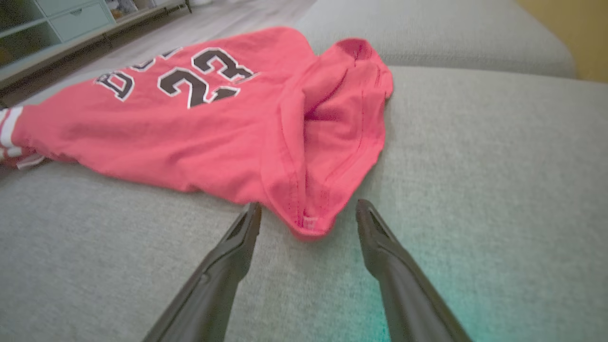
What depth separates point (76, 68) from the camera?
1.60 m

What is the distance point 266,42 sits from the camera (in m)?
0.28

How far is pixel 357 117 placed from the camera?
160 mm

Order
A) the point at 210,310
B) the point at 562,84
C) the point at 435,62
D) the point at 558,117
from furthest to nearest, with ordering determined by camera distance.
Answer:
the point at 435,62
the point at 562,84
the point at 558,117
the point at 210,310

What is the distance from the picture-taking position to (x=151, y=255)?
12.5cm

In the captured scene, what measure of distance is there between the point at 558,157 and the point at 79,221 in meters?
0.31

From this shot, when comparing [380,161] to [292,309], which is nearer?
[292,309]

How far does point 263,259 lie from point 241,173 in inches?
1.95

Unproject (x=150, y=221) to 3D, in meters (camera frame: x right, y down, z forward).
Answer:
(-0.092, 0.018, 0.139)

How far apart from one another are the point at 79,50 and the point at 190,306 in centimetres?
255.1

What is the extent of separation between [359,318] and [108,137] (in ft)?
0.71

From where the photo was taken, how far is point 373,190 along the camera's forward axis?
0.446 ft

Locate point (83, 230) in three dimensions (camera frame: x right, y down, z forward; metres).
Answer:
(-0.138, 0.024, 0.141)

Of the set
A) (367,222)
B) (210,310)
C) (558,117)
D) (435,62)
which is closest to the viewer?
(210,310)

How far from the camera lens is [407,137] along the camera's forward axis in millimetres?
164

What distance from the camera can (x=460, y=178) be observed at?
5.36 inches

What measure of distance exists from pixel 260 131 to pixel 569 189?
18.7cm

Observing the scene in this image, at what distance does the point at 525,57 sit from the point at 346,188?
1.526 feet

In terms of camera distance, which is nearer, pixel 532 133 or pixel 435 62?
pixel 532 133

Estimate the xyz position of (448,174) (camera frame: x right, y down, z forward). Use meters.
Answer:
(0.085, -0.010, 0.139)

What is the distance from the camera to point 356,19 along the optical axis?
1.492 feet

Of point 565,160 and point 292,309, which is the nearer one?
point 292,309

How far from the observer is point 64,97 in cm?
20.5
